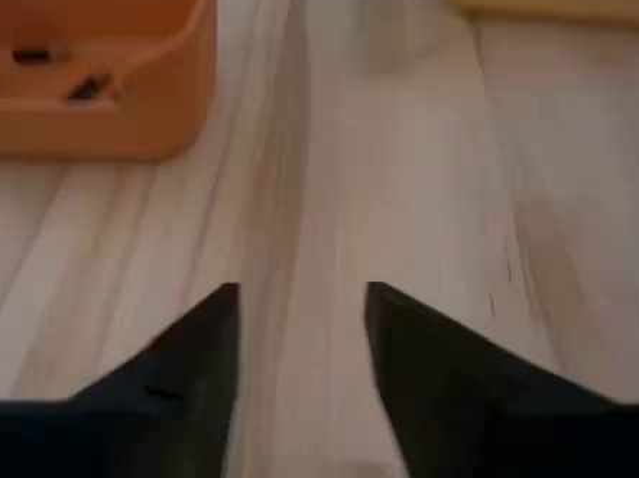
The side-to-side move that centers the gripper on the orange bin at <52, 64> is 16.6 centimeters left.
The forward distance from the fingertips along the tool axis to the orange bin at <52, 64> is 27.6 centimeters.
